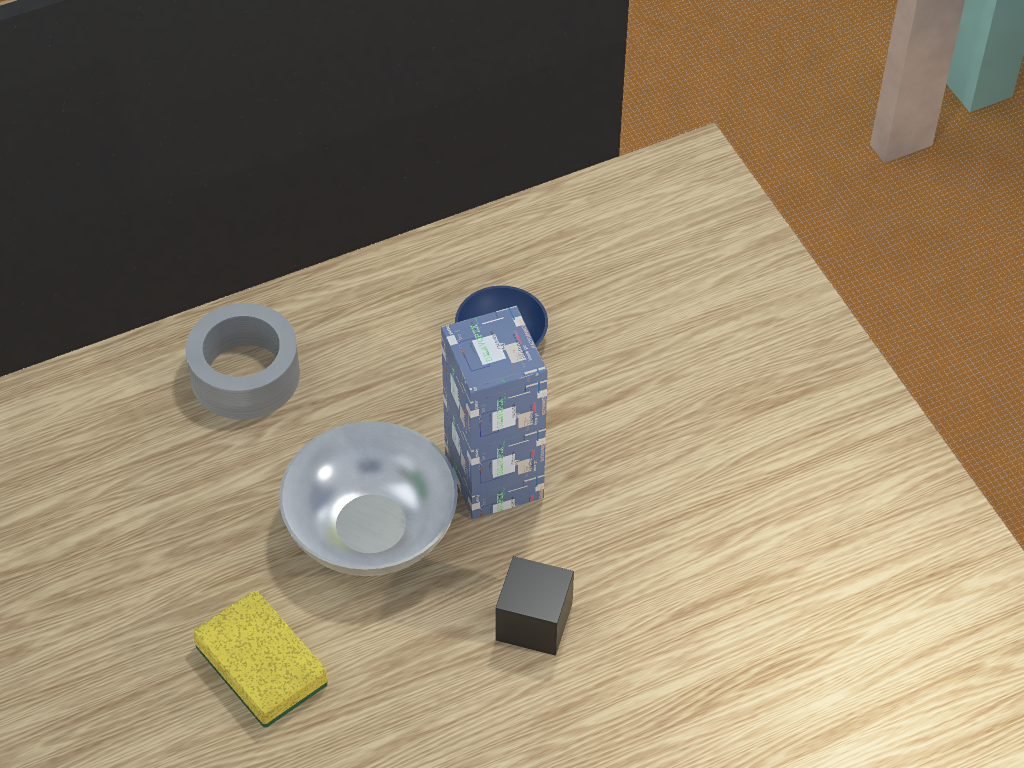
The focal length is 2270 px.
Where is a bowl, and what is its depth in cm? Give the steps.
Location: (368, 497)
Edge pixels: (279, 498), (456, 498)
Size in pixels = 456 - 279 = 177 px
Actual size ≈ 16.6 cm
Distance = focal length * actual size / size in pixels = 2270 * 16.6 / 177 = 212.9 cm
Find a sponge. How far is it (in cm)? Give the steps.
Location: (260, 658)
Edge pixels: (221, 612), (299, 703)
Size in pixels = sqrt((299 - 221)^2 + (703 - 612)^2) = 120 px
Actual size ≈ 11.4 cm
Distance = focal length * actual size / size in pixels = 2270 * 11.4 / 120 = 215.7 cm
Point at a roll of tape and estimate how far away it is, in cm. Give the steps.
Location: (236, 333)
Edge pixels: (235, 304), (250, 418)
Size in pixels = sqrt((250 - 235)^2 + (418 - 304)^2) = 115 px
Actual size ≈ 11.8 cm
Distance = focal length * actual size / size in pixels = 2270 * 11.8 / 115 = 232.9 cm
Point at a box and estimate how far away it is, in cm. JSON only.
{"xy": [494, 411], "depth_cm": 205.0}
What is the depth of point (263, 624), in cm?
207.5
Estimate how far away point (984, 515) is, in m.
2.18
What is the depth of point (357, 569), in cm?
208.1
